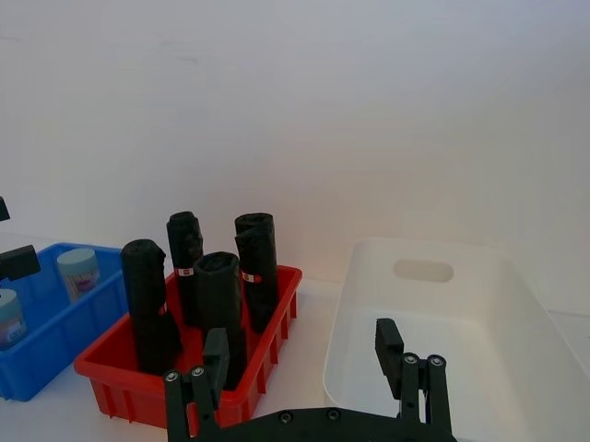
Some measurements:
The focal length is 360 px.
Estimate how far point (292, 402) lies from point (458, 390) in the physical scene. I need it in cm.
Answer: In the real scene, point (458, 390) and point (292, 402) are separated by 18.2 cm, point to point.
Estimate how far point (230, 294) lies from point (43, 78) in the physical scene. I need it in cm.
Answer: In the real scene, point (43, 78) and point (230, 294) are separated by 56.2 cm, point to point.
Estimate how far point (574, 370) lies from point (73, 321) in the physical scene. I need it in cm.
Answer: In the real scene, point (73, 321) and point (574, 370) are separated by 51.1 cm, point to point.
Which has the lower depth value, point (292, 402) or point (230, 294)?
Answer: From the camera's viewpoint, the closer of point (292, 402) and point (230, 294) is point (230, 294).
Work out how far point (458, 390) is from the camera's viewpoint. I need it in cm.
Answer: Seen from the camera, point (458, 390) lies at a depth of 39.3 cm.
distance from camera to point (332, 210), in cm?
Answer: From where the picture was taken, point (332, 210) is about 57.1 cm away.
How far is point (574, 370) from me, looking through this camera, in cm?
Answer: The distance between the lens and point (574, 370) is 28.4 cm.
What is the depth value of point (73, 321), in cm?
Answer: Point (73, 321) is at a depth of 43.5 cm.
